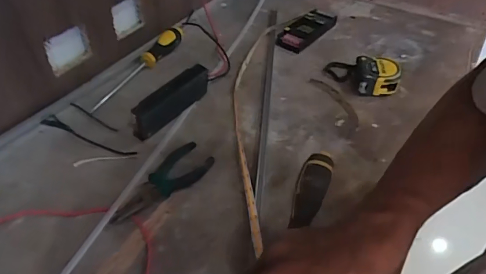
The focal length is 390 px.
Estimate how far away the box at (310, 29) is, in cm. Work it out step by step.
Edge pixels: (281, 47), (326, 14)
True size across the line of sight ≈ 11.0 cm
Size in pixels = √((326 − 281)² + (47 − 14)²) = 56 px
Depth = focal length × true size / size in pixels = 390 × 11.0 / 56 = 76.6 cm
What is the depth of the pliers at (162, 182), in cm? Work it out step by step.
Edge pixels: (124, 220), (210, 156)
True size across the line of sight ≈ 13.7 cm
Size in pixels = √((210 − 124)² + (220 − 156)²) = 107 px
Depth = focal length × true size / size in pixels = 390 × 13.7 / 107 = 49.9 cm
